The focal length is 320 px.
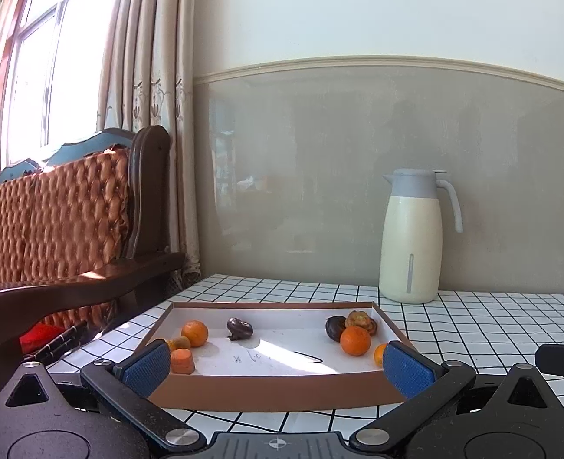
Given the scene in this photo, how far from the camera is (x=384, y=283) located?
0.653 metres

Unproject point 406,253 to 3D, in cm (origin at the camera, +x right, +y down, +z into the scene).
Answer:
(24.4, 4.3, 60.4)

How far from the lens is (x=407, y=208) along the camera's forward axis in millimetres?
607

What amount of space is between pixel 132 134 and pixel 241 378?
29.93 inches

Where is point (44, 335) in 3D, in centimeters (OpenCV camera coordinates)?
(-58.9, 24.4, 61.1)

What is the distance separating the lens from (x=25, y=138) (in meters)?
1.343

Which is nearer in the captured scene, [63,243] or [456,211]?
[456,211]

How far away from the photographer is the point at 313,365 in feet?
1.286

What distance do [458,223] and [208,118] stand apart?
678 mm

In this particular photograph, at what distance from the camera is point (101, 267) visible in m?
0.635

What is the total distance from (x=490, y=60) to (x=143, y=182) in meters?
0.930

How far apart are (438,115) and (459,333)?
500 mm

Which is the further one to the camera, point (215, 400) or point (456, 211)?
point (456, 211)

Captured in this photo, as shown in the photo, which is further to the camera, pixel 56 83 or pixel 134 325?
pixel 56 83

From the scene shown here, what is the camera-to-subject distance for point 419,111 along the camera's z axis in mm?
691

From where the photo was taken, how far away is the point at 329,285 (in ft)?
2.445

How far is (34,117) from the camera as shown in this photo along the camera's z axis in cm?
122.4

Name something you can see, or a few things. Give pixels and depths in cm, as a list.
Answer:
- shallow brown cardboard tray [270, 393]: 29.4 cm
